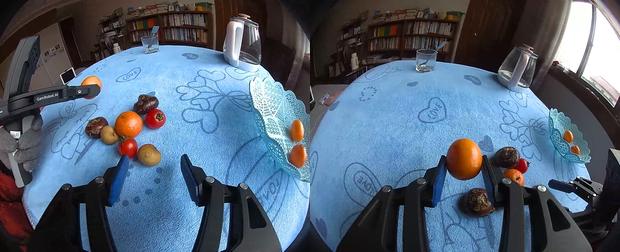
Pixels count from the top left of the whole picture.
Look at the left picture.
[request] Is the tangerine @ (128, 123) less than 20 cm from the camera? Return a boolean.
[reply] true
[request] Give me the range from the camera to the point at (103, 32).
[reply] 220.3 cm
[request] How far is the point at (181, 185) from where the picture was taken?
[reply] 11.8 cm
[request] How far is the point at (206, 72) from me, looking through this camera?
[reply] 26.3 cm
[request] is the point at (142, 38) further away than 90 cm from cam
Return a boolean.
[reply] false
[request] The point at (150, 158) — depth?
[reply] 12.7 cm
